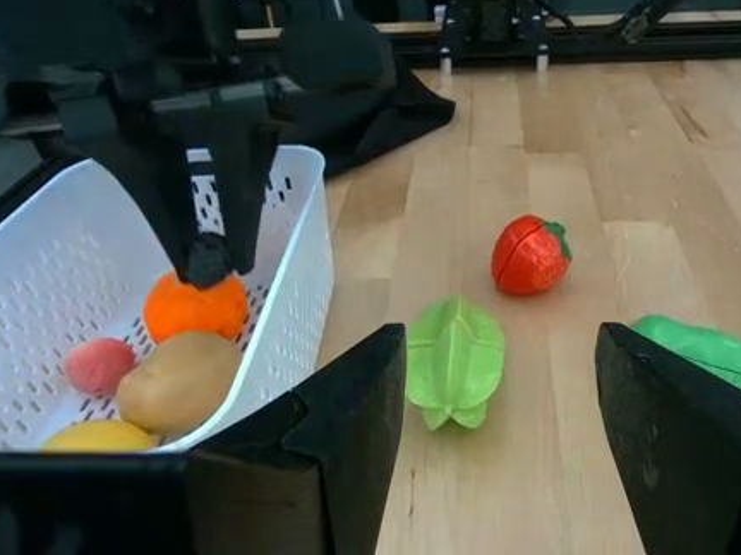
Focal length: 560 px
Query: To point the jaws dead-on at the potato located at x=172, y=391, how much should they move horizontally and vertically in the gripper's frame in cm? No need to be exact. Write numbers in words.
Result: left thirteen centimetres, down eight centimetres
Query: distance from fingertips to the orange toy fruit located at x=184, y=309 in cm? No need to be exact. Write numbers in words.
Result: twenty-three centimetres
Query: What is the depth gap between the gripper fingertips and the potato located at x=172, y=391, along the approach direction only in cm? No need to be exact. Write numbers in words.
Result: eleven centimetres
